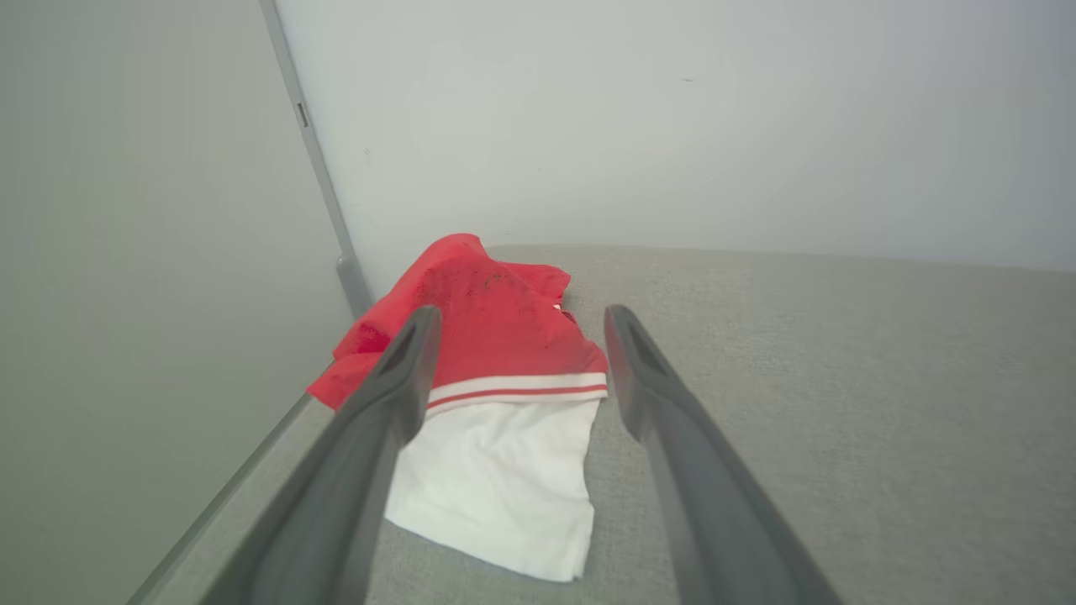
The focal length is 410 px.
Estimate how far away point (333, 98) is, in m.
0.661
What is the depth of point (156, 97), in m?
0.481
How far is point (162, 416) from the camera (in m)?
0.515
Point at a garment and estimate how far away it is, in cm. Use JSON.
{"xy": [487, 497], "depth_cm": 22.6}
